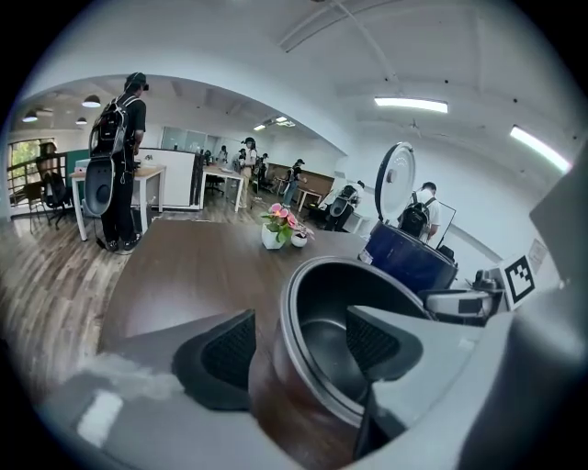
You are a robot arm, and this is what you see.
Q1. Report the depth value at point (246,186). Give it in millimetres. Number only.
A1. 2792

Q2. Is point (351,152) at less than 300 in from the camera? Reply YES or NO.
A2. YES.

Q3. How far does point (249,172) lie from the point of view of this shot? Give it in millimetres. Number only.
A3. 2632

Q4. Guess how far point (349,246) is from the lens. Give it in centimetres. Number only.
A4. 73.0

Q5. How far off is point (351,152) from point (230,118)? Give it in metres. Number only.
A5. 4.503

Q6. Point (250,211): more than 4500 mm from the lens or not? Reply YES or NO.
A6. NO.

